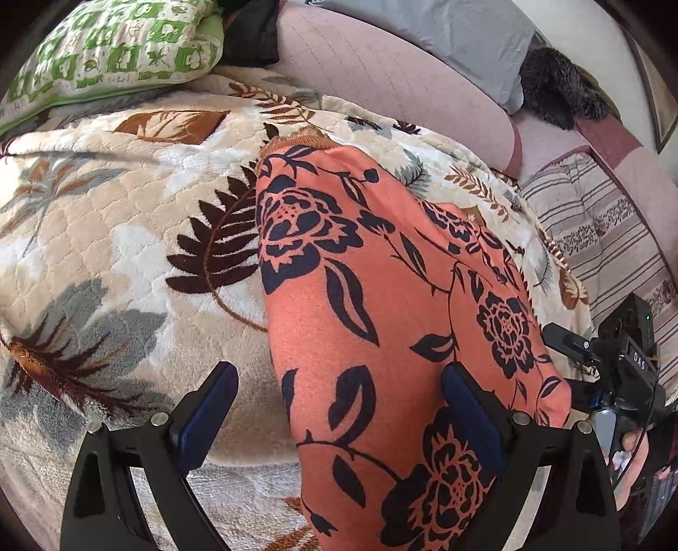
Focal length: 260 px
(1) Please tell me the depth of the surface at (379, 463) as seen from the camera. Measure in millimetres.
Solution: 75
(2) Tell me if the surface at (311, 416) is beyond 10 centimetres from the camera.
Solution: nope
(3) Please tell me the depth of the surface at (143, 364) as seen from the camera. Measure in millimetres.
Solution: 105
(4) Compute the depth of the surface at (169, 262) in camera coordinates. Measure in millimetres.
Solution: 139
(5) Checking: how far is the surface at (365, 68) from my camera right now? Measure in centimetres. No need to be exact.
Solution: 32
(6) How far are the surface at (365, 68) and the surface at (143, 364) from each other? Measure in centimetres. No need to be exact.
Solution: 50
